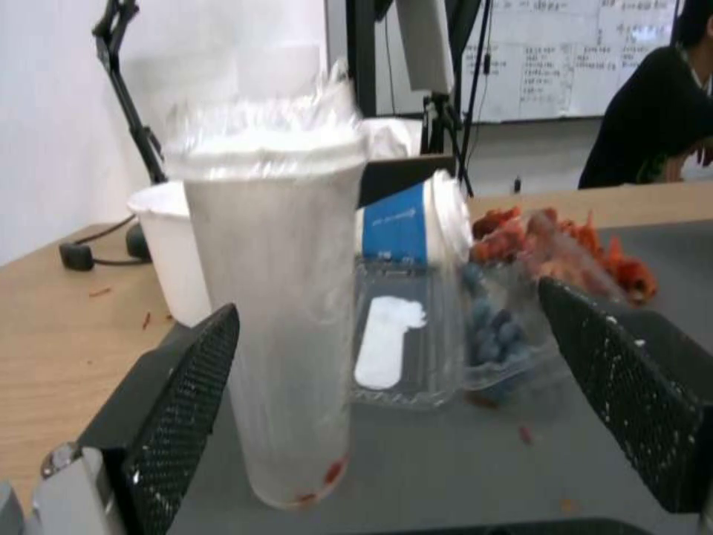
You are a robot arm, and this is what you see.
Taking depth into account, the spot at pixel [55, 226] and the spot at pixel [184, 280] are 23.5 inches apart.
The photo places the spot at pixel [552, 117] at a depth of 99.3 inches.
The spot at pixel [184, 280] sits 12.4 inches from the camera.
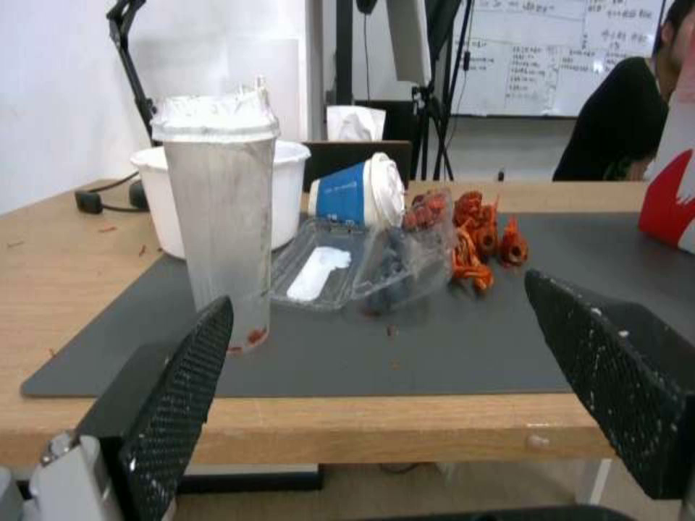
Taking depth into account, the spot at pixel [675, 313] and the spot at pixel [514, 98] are 101.1 inches apart.
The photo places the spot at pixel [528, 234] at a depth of 20.7 inches.
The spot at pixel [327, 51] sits 38.9 inches from the camera.
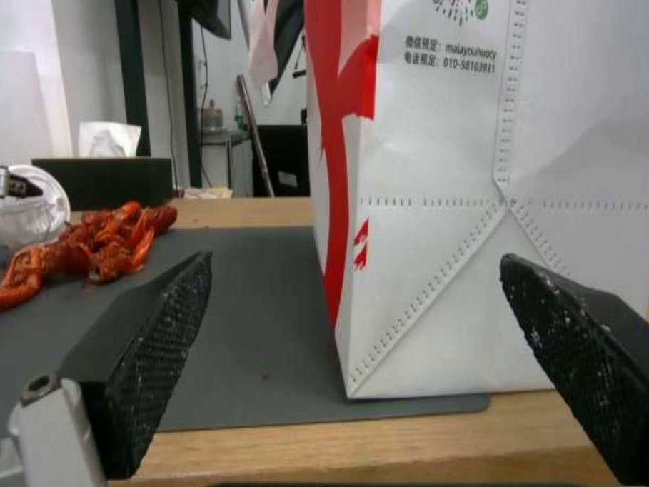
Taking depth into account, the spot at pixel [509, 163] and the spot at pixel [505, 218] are 0.9 inches apart.
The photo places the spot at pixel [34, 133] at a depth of 28.9 inches.
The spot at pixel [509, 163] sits 7.7 inches from the camera.
